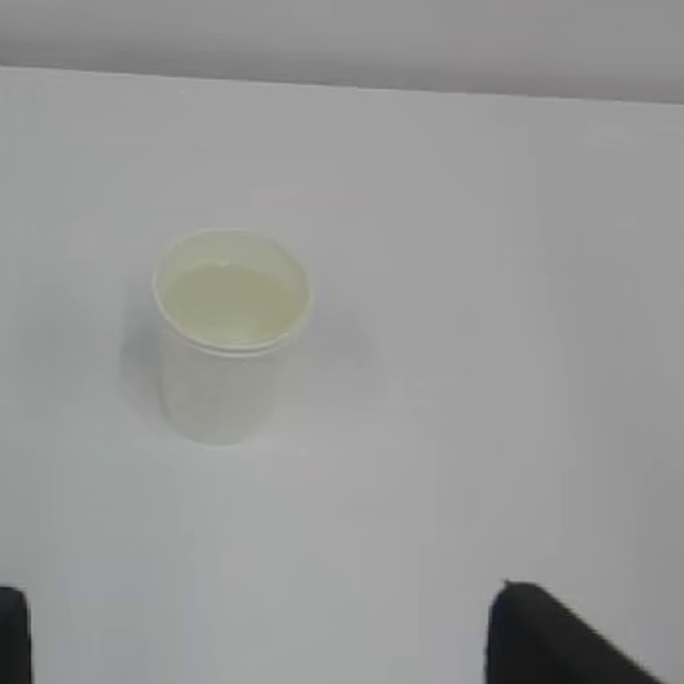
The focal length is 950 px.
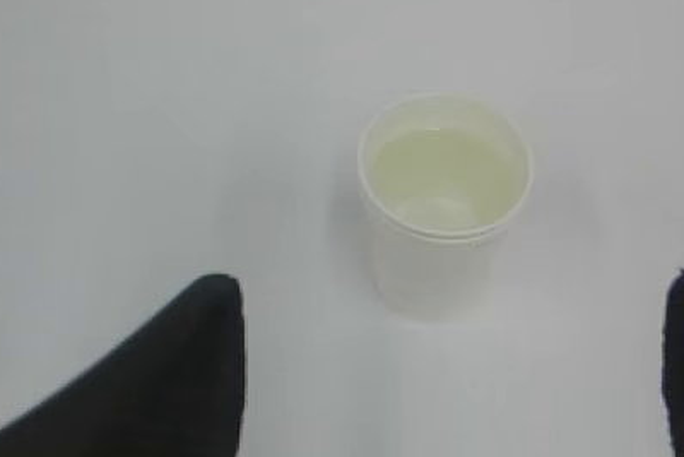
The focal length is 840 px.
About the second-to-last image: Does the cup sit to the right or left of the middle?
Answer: Left
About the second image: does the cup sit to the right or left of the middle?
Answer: Right
